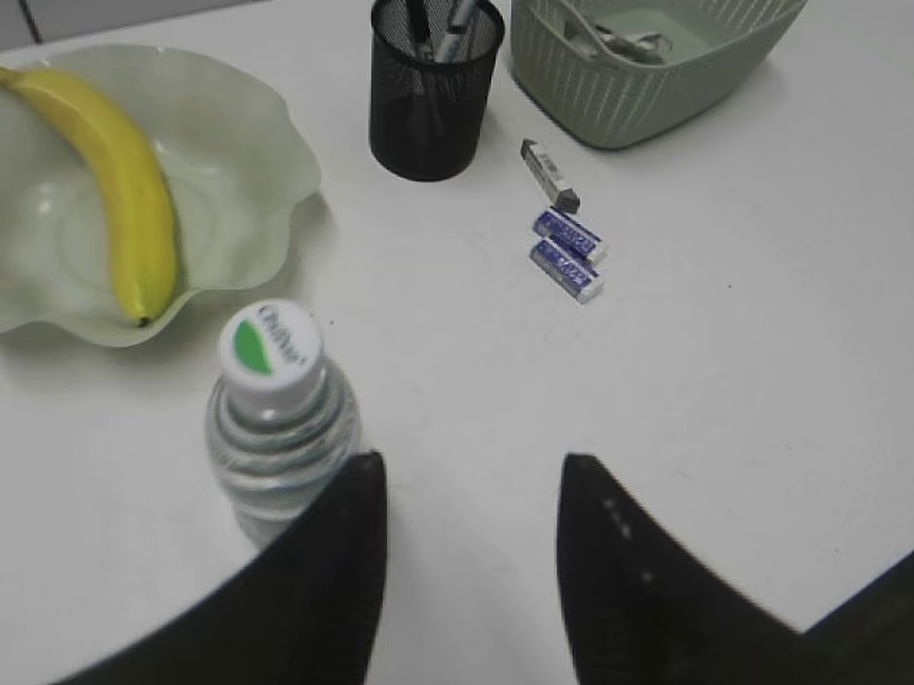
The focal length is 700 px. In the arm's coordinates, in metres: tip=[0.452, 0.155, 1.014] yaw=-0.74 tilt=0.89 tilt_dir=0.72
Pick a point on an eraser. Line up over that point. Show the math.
Eraser: pixel (573, 274)
Where the gripper would land: (390, 644)
Gap right in the picture ~ 0.102 m
Gap up in the picture ~ 0.213 m
Picture right, in the arm's axes = (cos(yaw), sin(yaw)) = (cos(-0.74), sin(-0.74)) = (0.738, -0.674)
Picture up, in the arm's axes = (-sin(yaw), cos(yaw)) = (0.674, 0.738)
Move = gap right * picture right + gap up * picture up = 0.102 * (0.738, -0.674) + 0.213 * (0.674, 0.738) = (0.219, 0.088) m
Target = tip + move = (0.452, 0.155) + (0.219, 0.088) = (0.671, 0.243) m
Distance to move = sqrt(0.219**2 + 0.088**2) = 0.236 m
Lined up already (within 0.02 m)? 0.236 >= 0.02, so no
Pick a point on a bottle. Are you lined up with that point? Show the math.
Bottle: pixel (283, 424)
Where the gripper would land: (390, 644)
Gap right in the picture ~ -0.046 m
Gap up in the picture ~ 0.055 m
Picture right, in the arm's axes = (cos(yaw), sin(yaw)) = (cos(-0.74), sin(-0.74)) = (0.738, -0.674)
Picture up, in the arm's axes = (-sin(yaw), cos(yaw)) = (0.674, 0.738)
Move = gap right * picture right + gap up * picture up = -0.046 * (0.738, -0.674) + 0.055 * (0.674, 0.738) = (0.003, 0.072) m
Target = tip + move = (0.452, 0.155) + (0.003, 0.072) = (0.455, 0.227) m
Distance to move = sqrt(0.003**2 + 0.072**2) = 0.072 m
Lined up (within 0.02 m)? 0.072 >= 0.02, so no
